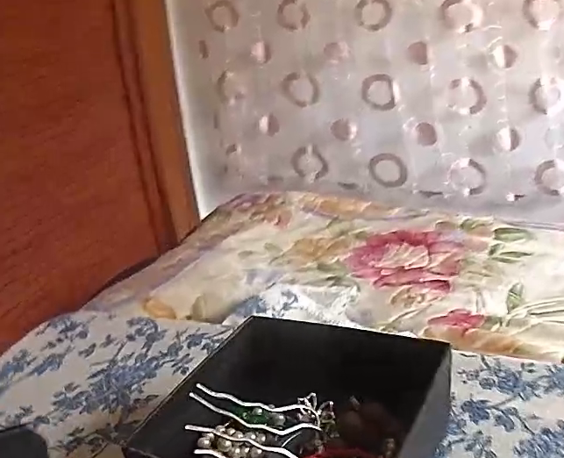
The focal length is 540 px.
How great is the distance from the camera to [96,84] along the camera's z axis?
1.246 metres

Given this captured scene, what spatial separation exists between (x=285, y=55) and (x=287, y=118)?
27.3 centimetres

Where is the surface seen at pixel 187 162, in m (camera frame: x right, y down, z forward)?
(-0.434, -0.314, 2.460)

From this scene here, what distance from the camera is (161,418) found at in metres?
0.259

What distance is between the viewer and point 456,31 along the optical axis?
1861 mm

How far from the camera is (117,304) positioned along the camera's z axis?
3.275 feet

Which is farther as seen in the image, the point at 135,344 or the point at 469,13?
the point at 469,13

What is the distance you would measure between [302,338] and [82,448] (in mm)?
166

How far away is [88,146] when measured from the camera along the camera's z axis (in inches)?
48.51

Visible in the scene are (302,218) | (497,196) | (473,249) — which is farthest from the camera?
(497,196)

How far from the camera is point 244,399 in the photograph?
318mm

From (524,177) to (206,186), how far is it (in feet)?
4.594

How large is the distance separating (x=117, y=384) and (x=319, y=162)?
1.946 m

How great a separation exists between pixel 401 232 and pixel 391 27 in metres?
1.015

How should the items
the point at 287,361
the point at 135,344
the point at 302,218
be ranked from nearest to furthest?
1. the point at 287,361
2. the point at 135,344
3. the point at 302,218

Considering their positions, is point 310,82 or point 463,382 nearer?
point 463,382

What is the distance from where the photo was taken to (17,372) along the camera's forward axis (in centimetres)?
43.6

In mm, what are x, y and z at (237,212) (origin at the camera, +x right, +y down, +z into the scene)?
(-123, -47, 1491)

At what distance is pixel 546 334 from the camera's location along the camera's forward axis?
0.824 meters

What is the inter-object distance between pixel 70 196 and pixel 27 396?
0.860 metres

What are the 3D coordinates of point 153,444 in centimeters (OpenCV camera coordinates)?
(-6.8, 10.5, 25.3)

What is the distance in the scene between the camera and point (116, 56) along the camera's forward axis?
130.0 centimetres

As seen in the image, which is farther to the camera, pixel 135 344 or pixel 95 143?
pixel 95 143
